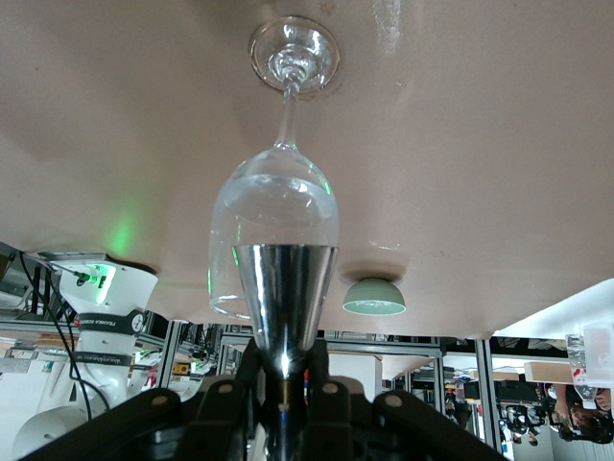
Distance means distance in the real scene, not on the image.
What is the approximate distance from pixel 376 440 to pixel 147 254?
28.48 inches

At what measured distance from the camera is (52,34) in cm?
27.9

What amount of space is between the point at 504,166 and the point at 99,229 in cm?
61.9

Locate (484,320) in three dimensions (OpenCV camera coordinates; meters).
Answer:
(0.514, 0.253, 1.093)

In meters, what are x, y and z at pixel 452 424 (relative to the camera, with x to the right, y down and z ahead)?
(0.039, 0.052, 0.100)

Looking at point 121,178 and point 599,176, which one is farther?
point 121,178

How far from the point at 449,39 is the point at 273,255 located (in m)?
0.226

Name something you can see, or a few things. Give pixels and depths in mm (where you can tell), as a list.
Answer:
- glass [276, 192]
- cup [285, 299]: 131 mm

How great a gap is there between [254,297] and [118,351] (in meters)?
0.753

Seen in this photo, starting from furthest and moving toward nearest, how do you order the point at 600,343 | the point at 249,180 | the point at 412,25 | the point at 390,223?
the point at 600,343, the point at 390,223, the point at 412,25, the point at 249,180

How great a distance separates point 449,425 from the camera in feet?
0.326

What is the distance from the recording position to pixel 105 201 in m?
0.533

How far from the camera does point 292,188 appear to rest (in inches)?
8.22

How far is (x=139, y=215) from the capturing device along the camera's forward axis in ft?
1.873

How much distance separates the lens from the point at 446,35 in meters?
0.258

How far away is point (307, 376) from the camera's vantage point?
0.137m

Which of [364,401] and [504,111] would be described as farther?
[504,111]

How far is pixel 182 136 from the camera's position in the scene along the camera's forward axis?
385 millimetres
